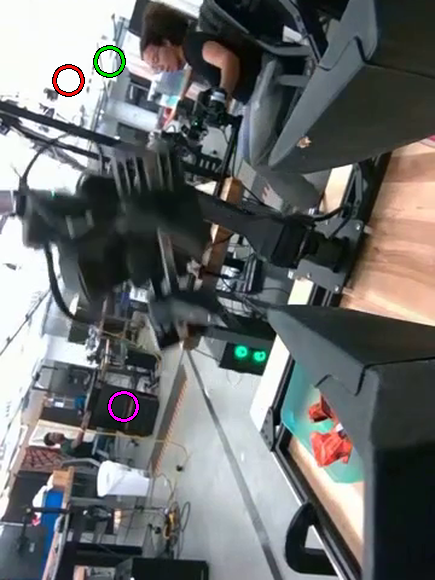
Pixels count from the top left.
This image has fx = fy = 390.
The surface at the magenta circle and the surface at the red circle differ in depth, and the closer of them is the surface at the red circle.
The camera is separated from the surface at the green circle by 450 cm.
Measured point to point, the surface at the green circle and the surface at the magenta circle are 446 cm apart.
